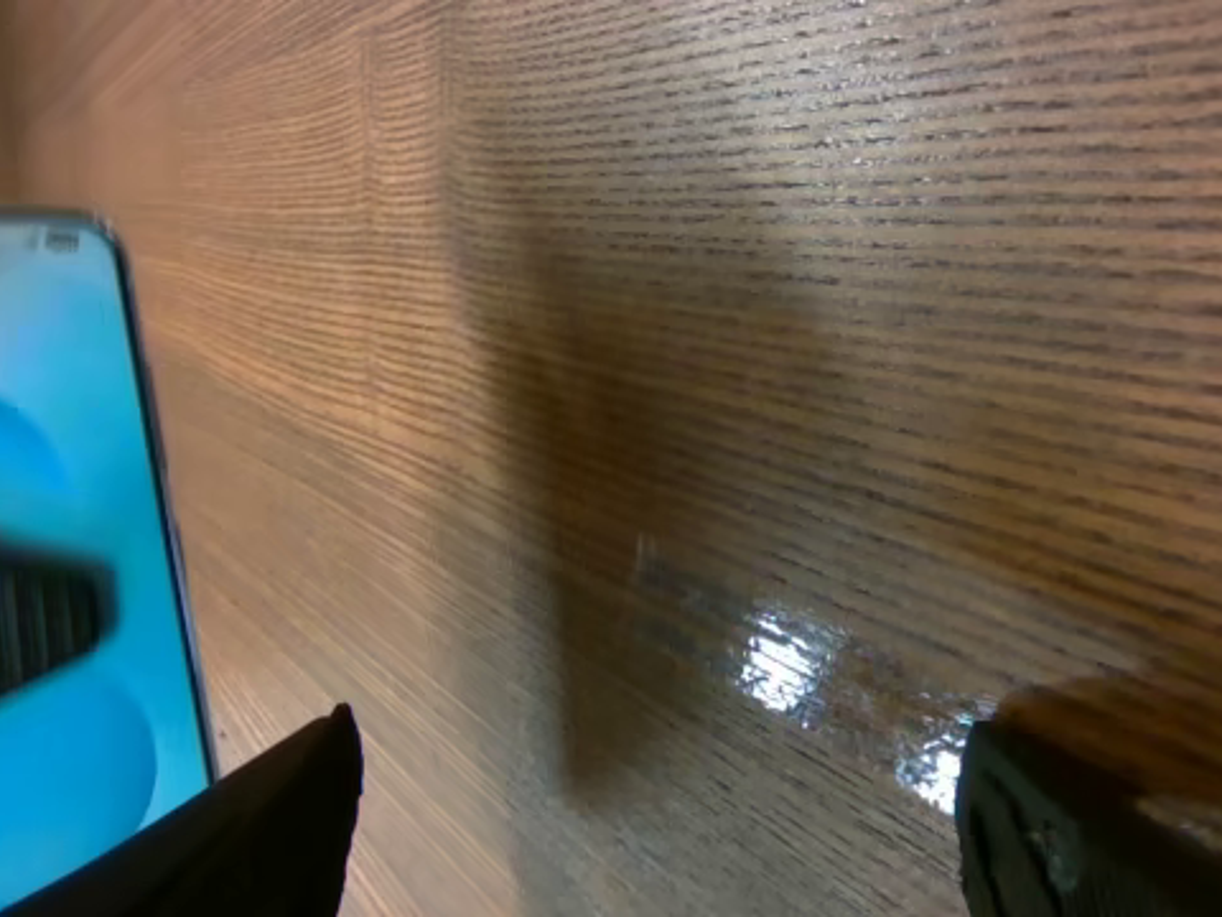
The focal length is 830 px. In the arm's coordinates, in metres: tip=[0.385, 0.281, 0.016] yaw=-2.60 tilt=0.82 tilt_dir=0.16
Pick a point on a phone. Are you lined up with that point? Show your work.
Phone: at (34, 739)
Going straight down, the gripper lands at: (806, 685)
Error right in the picture ≈ -0.098 m
Error up in the picture ≈ -0.018 m
Picture right, in the arm's axes = (cos(yaw), sin(yaw)) = (cos(-2.60), sin(-2.60)) = (-0.857, -0.516)
Picture up, in the arm's axes = (-sin(yaw), cos(yaw)) = (0.516, -0.857)
Move = error right · picture right + error up · picture up = -0.098 · (-0.857, -0.516) + (-0.018) · (0.516, -0.857) = (0.075, 0.066) m
Goal = tip + move = (0.385, 0.281) + (0.075, 0.066) = (0.460, 0.347) m
Distance to move = √(0.075² + 0.066²) = 0.100 m
Lined up (within 0.02 m)? 0.100 ≥ 0.02, so no
